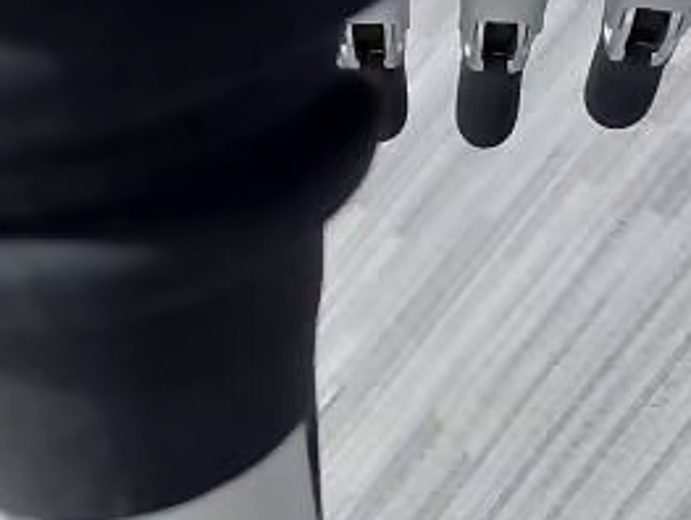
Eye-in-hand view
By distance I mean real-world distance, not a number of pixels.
Could you work out the distance between the point at <295, 256> and the point at <61, 305>? roughly 2.5cm
At what distance from the camera does the point at <85, 350> appear? 7.5cm or so.
From where this photo was taken, how far away is the point at <500, 500>? It's 72.2cm away.
Where along the depth axis is the point at <616, 324>, counting from the camera? Maybe 73.9cm.
Between the point at <645, 193> and the point at <295, 256>, which is at greater depth? The farther one is the point at <645, 193>.
At what distance from the camera does the point at <61, 305> appear? It's roughly 7.2cm from the lens.
